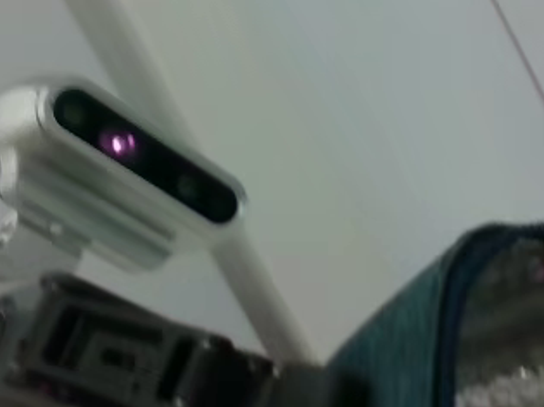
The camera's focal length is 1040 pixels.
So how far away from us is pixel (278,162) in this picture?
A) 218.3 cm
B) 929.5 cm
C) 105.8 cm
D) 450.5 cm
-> C
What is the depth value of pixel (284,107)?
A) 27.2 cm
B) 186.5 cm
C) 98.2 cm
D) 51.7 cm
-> C
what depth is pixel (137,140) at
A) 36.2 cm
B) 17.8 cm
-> A
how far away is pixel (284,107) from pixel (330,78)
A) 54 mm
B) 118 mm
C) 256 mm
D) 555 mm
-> B
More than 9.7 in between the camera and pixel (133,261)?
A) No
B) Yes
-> B
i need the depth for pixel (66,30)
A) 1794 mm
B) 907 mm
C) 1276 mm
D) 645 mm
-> C
